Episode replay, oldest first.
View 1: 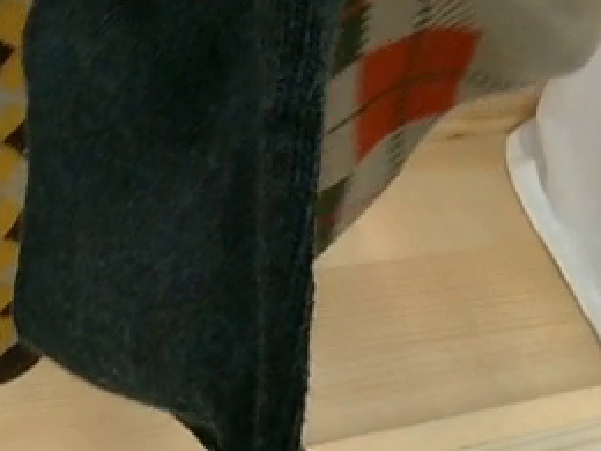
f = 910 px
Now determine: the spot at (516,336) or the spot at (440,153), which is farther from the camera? Looking at the spot at (516,336) and the spot at (440,153), the one further back is the spot at (440,153).
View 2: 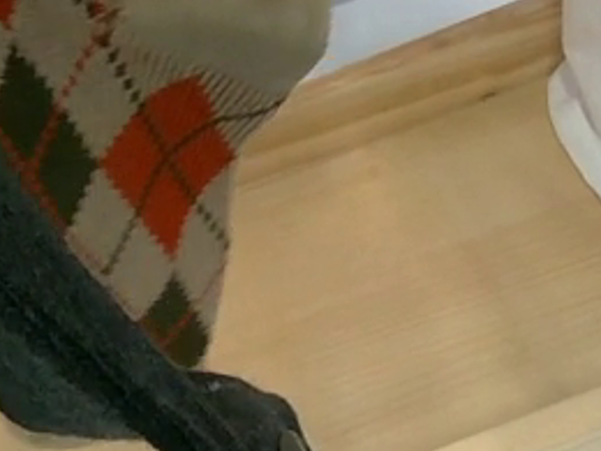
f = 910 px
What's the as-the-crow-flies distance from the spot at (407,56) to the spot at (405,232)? Measured in 3D, the distance from the spot at (407,56) to the spot at (405,232) is 0.093 metres.
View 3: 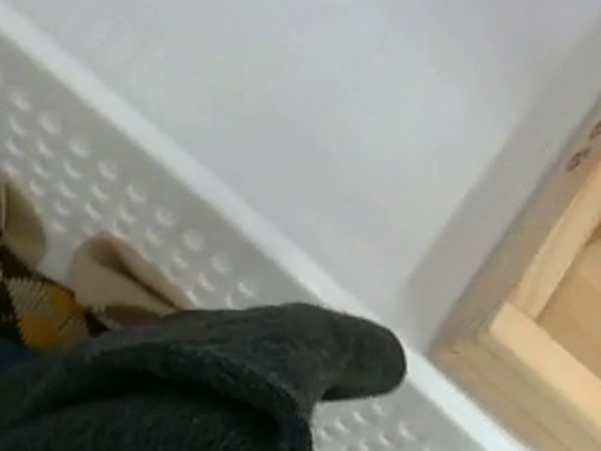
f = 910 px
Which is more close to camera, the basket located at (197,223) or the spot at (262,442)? Comparing the basket located at (197,223) with the spot at (262,442), the nearer to the camera is the spot at (262,442).
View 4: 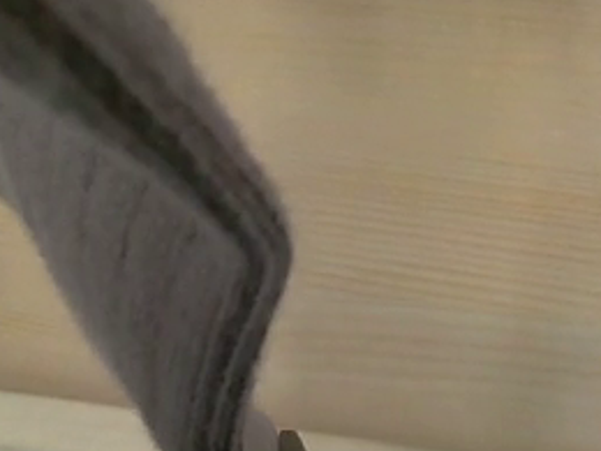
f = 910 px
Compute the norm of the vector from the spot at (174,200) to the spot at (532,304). Measured point to point, the spot at (174,200) and the spot at (532,304) are 0.262 metres apart.
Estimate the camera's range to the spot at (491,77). The range from the camera to the spot at (491,77) is 0.355 metres.
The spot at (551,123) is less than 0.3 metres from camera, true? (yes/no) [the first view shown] No.
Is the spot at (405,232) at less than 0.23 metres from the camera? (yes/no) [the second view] No.
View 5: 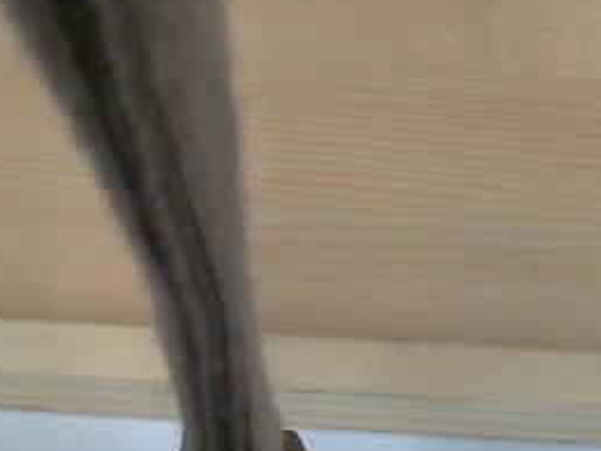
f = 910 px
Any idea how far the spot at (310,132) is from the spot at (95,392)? The spot at (310,132) and the spot at (95,392) sit about 0.126 metres from each other.
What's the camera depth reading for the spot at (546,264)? In this image, the depth of the spot at (546,264) is roughly 0.315 metres.
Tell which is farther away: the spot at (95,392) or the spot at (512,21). Looking at the spot at (95,392) and the spot at (512,21), the one further back is the spot at (512,21).
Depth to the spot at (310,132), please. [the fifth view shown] The range from the camera to the spot at (310,132) is 0.333 metres.
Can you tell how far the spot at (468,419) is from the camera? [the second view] Looking through the camera, the spot at (468,419) is about 0.406 metres away.
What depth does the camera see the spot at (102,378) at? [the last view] The distance between the lens and the spot at (102,378) is 0.247 metres.
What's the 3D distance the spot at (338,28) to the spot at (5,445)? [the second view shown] The spot at (338,28) and the spot at (5,445) are 0.328 metres apart.
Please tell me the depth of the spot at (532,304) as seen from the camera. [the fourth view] Measured from the camera, the spot at (532,304) is 0.313 metres away.
